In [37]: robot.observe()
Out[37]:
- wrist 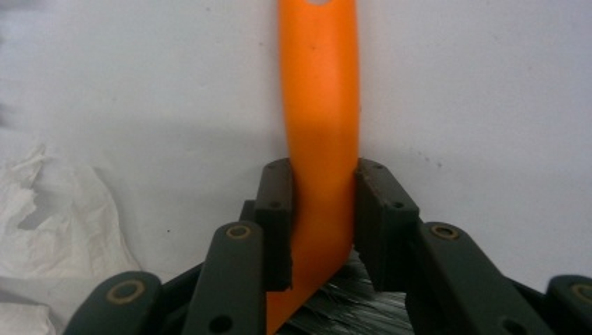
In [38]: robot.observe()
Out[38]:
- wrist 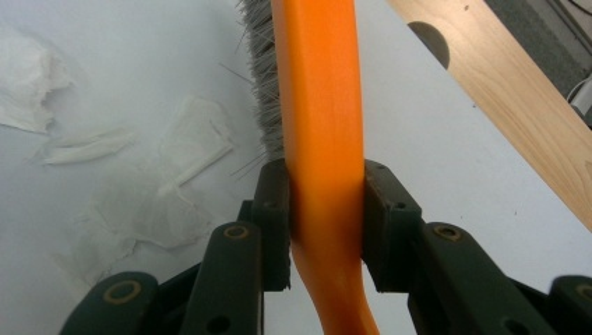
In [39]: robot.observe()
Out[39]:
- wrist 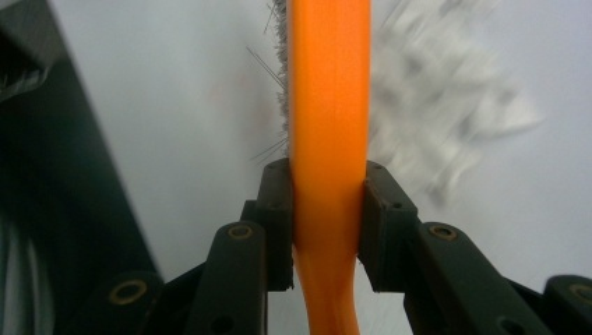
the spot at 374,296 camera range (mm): 194
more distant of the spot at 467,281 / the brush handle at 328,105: brush handle at 328,105
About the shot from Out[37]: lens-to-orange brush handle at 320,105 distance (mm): 81
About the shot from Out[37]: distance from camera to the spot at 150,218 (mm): 110
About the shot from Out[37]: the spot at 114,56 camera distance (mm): 105
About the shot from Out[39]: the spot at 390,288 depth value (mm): 79
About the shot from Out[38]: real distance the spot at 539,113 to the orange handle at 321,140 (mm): 282
